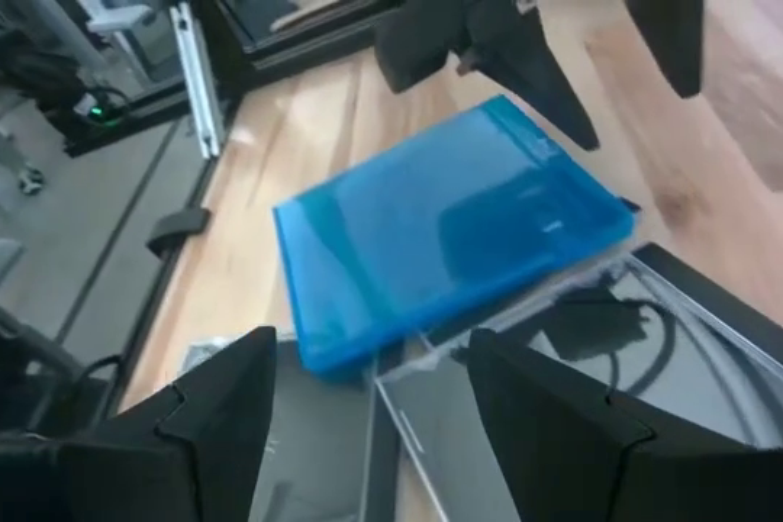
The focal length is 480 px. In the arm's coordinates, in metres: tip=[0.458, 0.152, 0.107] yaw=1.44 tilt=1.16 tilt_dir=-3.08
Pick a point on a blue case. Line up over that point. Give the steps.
Blue case: at (445, 248)
Going straight down, the gripper lands at: (470, 495)
Gap right in the image ≈ 0.012 m (as if seen from straight overhead; perspective puts the point's pixel left of the landing spot)
Gap up in the image ≈ 0.114 m
Image right, in the arm's axes = (cos(yaw), sin(yaw)) = (cos(1.44), sin(1.44)) = (0.130, 0.991)
Image up, in the arm's axes = (-sin(yaw), cos(yaw)) = (-0.991, 0.130)
Move = gap right × image right + gap up × image up = 0.012 × (0.130, 0.991) + 0.114 × (-0.991, 0.130) = (-0.111, 0.027) m
Goal = tip + move = (0.458, 0.152) + (-0.111, 0.027) = (0.347, 0.179) m
Distance to move = √((-0.111)² + 0.027²) = 0.114 m
Lined up before moving (within 0.02 m)? 0.114 ≥ 0.02, so no
